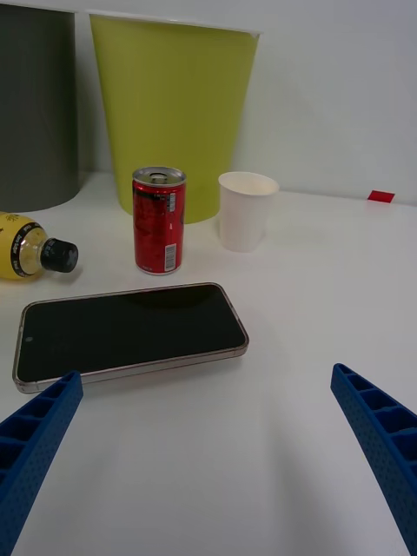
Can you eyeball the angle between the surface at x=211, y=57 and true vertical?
13°.

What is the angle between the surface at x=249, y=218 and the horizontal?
81°.

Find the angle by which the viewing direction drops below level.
36°.

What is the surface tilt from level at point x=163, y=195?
89°.

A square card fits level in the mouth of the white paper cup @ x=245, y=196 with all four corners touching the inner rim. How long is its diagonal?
6.3 cm.

